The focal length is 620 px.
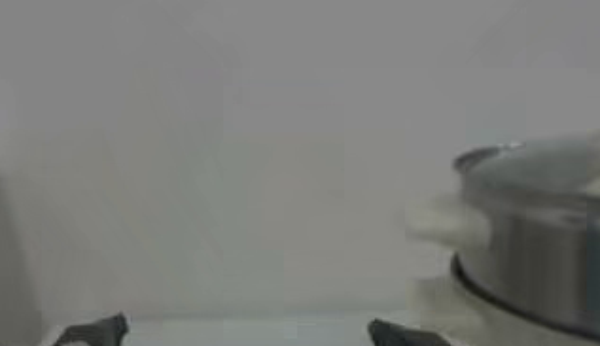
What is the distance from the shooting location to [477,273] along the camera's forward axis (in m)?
0.397

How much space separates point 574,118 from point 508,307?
418 mm

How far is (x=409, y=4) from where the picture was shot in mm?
713

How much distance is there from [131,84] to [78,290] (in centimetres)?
27.3

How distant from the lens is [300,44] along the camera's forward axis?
2.361 ft

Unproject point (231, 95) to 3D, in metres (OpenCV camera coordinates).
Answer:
(-0.082, -0.091, 0.730)

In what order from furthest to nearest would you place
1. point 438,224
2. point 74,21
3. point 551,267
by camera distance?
1. point 74,21
2. point 438,224
3. point 551,267

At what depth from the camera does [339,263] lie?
30.27 inches

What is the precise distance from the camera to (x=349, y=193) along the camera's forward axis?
0.753m

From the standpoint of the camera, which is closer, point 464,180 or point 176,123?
point 464,180

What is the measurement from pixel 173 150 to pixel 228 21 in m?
0.165

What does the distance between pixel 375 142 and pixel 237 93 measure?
17.1cm

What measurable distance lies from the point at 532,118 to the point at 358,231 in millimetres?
234

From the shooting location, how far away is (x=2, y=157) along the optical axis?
739 millimetres

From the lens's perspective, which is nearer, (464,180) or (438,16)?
(464,180)

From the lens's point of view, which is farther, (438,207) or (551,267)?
(438,207)

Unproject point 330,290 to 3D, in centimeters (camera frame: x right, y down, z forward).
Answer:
(3.5, 14.4, 77.4)

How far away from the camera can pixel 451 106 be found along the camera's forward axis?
73.5cm

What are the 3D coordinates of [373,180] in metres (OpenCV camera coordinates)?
(0.084, 0.009, 0.750)

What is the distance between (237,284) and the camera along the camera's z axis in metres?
0.771

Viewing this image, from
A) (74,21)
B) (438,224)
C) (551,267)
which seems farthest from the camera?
(74,21)

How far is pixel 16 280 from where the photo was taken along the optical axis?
0.766 metres

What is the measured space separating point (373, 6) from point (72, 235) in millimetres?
455
